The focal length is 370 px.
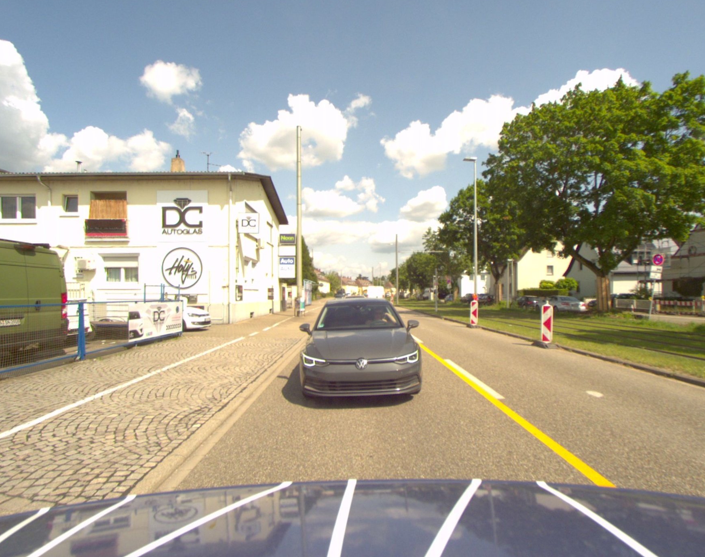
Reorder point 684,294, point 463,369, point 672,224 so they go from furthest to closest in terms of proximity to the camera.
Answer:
point 684,294, point 672,224, point 463,369

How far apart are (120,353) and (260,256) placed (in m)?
13.5

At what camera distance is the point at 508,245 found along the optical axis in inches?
1551

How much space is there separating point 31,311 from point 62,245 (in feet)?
42.2

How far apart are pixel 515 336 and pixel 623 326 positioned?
329 inches

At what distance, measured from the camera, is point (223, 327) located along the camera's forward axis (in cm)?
1725

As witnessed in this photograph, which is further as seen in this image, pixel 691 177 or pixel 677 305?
pixel 677 305

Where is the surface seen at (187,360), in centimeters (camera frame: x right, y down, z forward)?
(-402, 201, 888)

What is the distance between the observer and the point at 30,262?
7813 millimetres

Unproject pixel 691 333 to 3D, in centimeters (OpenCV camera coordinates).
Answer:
(1327, 218, 1431)

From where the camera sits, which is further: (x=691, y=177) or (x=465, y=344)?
(x=691, y=177)

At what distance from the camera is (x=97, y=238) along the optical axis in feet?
58.8

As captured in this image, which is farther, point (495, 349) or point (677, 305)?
point (677, 305)

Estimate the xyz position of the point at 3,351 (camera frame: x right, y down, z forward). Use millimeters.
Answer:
(-5899, 1233, 6176)

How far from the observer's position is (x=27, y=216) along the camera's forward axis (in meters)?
21.3

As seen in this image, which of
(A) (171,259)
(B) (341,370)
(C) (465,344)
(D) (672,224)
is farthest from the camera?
(D) (672,224)

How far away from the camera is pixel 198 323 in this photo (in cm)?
1431

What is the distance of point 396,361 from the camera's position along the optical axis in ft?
15.9

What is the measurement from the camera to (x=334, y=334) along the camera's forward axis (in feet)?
22.8

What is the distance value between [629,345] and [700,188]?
12.8m

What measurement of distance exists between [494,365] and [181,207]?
15971mm

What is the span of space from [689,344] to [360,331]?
11193mm

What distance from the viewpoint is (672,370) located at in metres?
7.49
